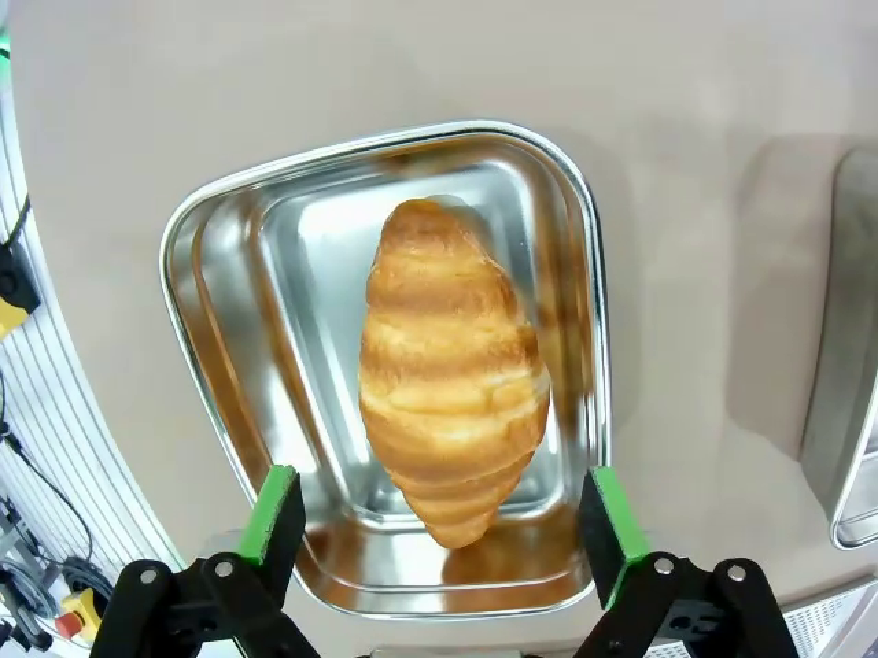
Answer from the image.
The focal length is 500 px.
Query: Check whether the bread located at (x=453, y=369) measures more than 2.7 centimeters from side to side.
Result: yes
